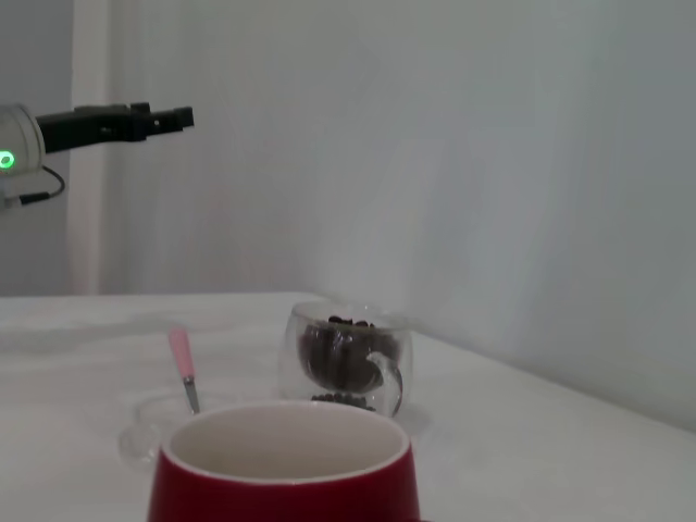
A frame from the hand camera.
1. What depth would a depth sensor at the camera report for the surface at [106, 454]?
Somewhere near 429 mm.
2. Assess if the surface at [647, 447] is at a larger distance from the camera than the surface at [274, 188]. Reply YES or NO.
NO
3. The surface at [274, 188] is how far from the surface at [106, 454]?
That's roughly 632 mm.
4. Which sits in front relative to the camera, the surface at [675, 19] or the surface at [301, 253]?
Looks like the surface at [675, 19].
